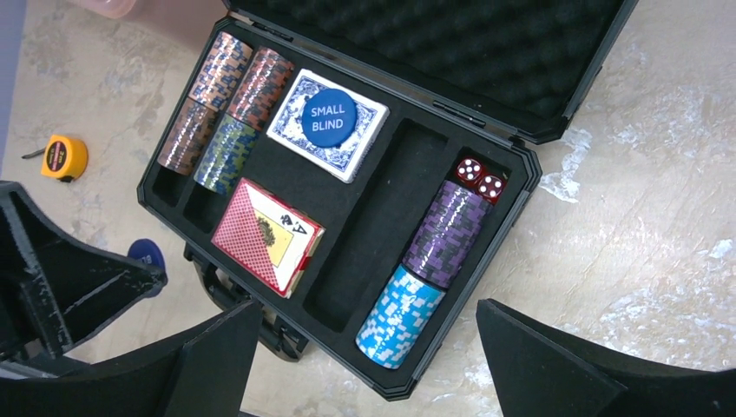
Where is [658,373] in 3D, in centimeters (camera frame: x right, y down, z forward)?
(4.9, 2.8, 6.4)

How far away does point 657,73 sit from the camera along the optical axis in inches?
11.09

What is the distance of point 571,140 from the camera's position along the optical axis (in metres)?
0.298

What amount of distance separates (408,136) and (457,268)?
114mm

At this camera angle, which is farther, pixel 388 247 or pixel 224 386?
pixel 388 247

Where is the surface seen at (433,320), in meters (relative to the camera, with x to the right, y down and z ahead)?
(0.043, 0.077, 0.274)

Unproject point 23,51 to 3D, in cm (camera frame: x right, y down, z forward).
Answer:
(-52.8, -24.4, 56.1)

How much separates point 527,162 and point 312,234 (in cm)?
16.9

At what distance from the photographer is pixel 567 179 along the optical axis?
0.297m

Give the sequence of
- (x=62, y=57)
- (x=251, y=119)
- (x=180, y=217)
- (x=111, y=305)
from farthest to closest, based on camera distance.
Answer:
(x=62, y=57) → (x=180, y=217) → (x=251, y=119) → (x=111, y=305)

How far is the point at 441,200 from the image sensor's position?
265mm

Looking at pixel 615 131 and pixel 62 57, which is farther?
pixel 62 57

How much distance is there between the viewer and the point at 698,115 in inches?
10.67

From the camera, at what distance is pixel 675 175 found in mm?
273

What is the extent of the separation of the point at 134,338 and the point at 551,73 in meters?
0.505

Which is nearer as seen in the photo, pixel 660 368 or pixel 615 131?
pixel 660 368

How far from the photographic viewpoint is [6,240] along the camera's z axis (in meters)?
0.192

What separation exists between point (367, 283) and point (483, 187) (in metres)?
0.121

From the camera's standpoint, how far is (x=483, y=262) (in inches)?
10.37

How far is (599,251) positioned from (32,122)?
0.733 meters

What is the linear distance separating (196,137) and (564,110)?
310 millimetres

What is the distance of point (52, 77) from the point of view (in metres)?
0.533

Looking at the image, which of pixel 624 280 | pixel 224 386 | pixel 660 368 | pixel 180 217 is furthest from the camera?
pixel 180 217
